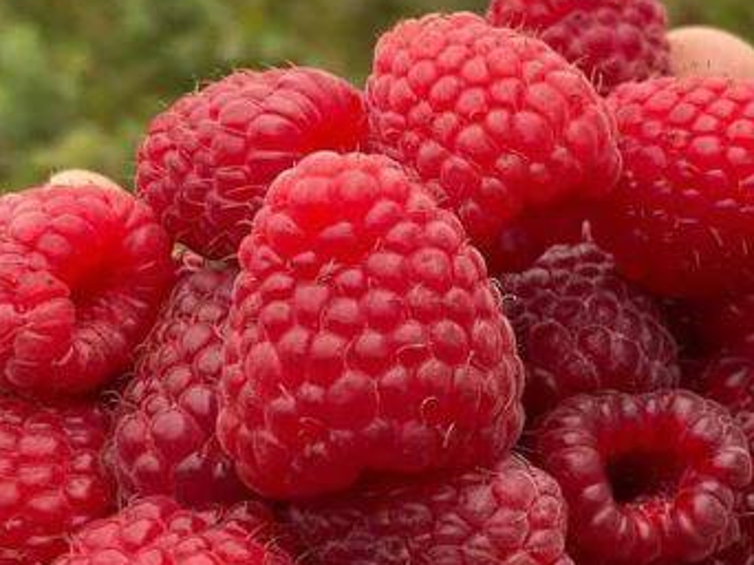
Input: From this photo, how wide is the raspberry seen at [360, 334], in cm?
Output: 2.4
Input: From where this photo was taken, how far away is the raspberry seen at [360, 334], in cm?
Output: 17.0
